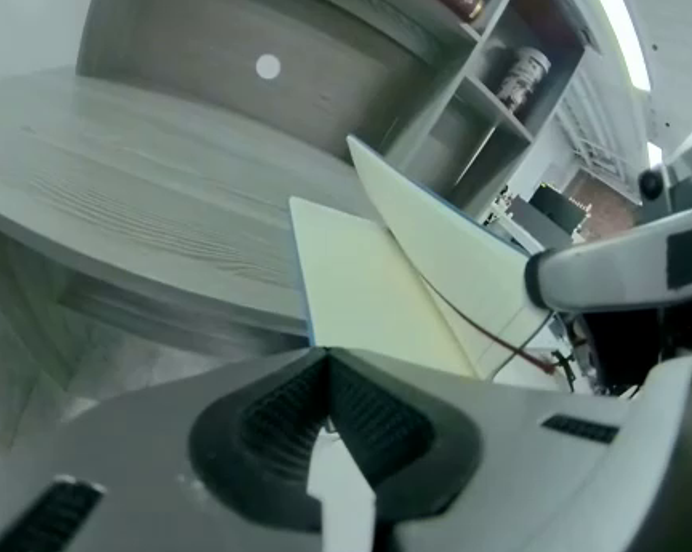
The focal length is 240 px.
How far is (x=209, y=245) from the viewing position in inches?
5.64

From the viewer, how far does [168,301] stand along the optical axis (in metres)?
0.119

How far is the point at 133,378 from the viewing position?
537 mm

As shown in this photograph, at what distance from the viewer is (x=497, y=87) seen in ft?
1.389

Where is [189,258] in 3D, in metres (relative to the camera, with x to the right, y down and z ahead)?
(-0.093, -0.008, 0.129)

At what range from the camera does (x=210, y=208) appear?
166mm

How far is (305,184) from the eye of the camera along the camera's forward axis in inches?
11.45

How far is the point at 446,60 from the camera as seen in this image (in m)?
0.332

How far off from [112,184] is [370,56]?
1.616 feet

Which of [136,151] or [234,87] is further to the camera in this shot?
[234,87]

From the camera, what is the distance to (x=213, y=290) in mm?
126

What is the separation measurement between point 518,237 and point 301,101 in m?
2.576

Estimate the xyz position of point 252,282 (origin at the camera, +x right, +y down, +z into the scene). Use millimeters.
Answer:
(-58, 5, 144)

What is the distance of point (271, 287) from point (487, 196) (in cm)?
55.8

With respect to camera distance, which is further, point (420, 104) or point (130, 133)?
point (420, 104)

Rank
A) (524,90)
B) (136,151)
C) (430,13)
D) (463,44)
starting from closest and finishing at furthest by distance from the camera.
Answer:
(136,151)
(430,13)
(463,44)
(524,90)

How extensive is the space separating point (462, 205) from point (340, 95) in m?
0.401

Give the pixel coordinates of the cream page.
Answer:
(356, 279)
